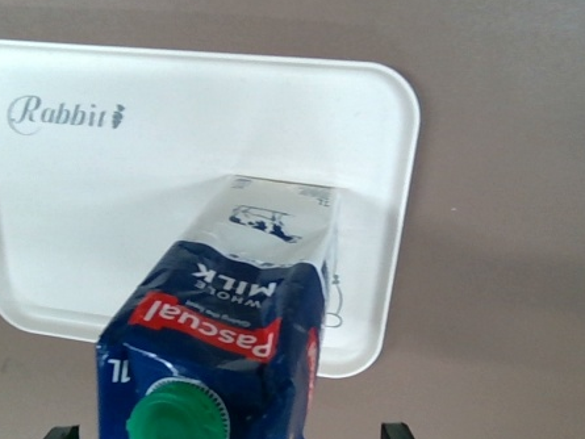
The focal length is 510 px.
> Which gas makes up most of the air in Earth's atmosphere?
Nitrogen makes up most of Earth's atmosphere.
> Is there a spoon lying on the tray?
No, there isn't.
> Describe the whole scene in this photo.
A blue and white carton with a green cap appears in front of a white tray with rounded corners. The tray has a printed word and small drawings on it, and it lies on a plain brownish-grey surface. Two small dark tips show at the bottom edge of the photo.
> Estimate how far the green cap at (178, 429) sits to the left or right of the gripper tips. Answer in m. Leave out the unit. Positive means right.
-0.017
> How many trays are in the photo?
Just one.
